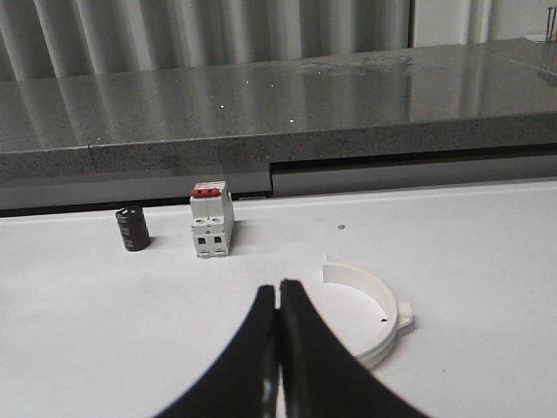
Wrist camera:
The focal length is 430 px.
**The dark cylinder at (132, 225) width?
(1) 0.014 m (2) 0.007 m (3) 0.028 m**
3

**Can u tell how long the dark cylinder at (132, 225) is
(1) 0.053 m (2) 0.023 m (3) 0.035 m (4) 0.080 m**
1

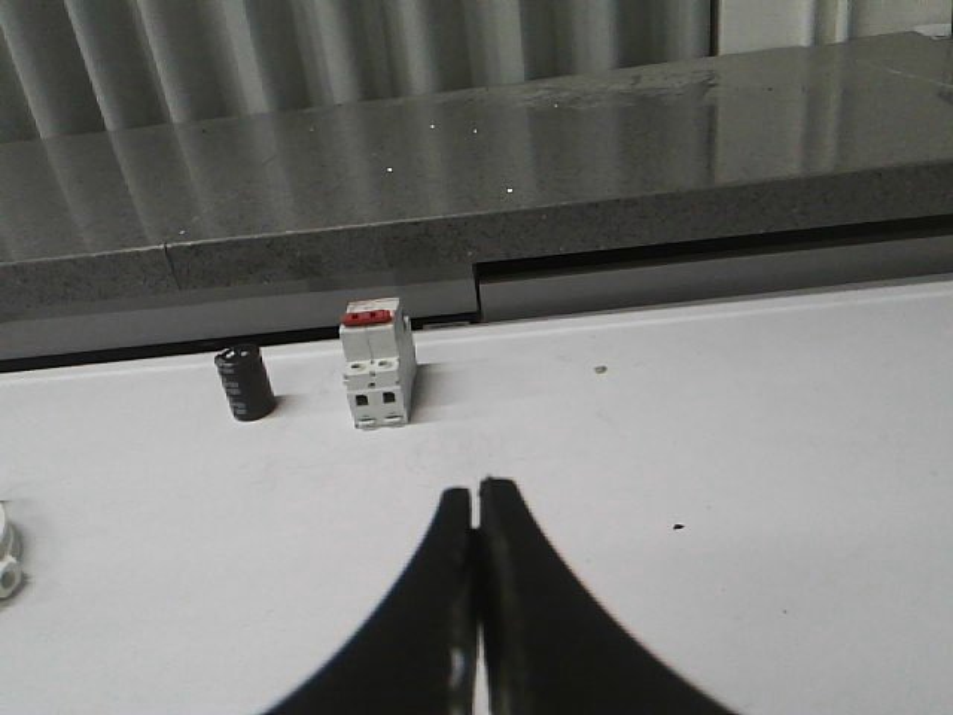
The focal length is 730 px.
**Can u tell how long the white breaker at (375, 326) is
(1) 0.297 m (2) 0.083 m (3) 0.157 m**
2

